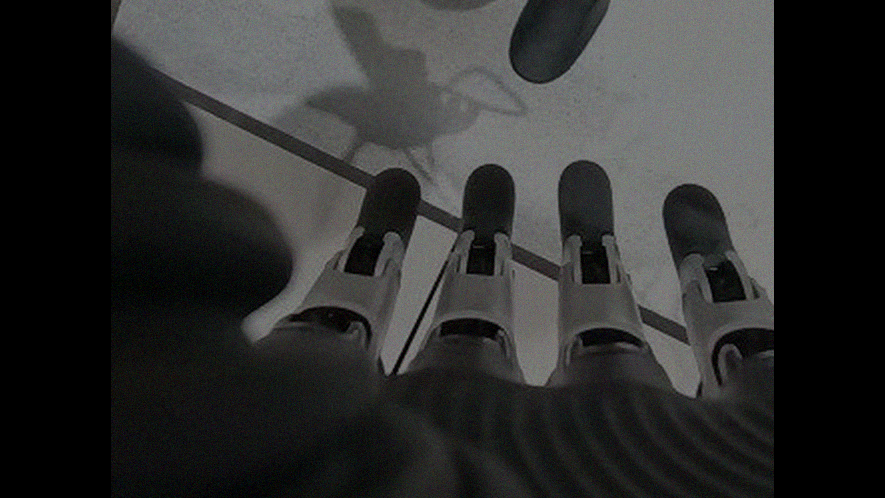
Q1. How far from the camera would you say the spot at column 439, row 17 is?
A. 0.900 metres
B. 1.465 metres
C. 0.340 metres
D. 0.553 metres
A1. D.

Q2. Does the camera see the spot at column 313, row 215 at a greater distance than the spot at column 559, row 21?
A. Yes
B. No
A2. B.

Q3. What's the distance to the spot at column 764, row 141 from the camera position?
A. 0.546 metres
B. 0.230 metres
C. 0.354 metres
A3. A.

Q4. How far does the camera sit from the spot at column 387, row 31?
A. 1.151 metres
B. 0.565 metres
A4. B.

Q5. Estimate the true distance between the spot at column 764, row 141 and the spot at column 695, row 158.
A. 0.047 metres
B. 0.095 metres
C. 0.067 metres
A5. C.

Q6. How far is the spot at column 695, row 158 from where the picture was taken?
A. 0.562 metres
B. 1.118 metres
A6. A.

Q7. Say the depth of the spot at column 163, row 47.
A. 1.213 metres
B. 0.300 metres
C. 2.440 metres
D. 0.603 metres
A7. D.

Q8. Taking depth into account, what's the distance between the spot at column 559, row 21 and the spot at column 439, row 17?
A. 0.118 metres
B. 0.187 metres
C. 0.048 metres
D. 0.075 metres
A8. A.

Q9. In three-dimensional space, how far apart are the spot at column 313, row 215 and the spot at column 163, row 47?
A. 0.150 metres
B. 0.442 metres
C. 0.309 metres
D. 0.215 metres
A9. C.

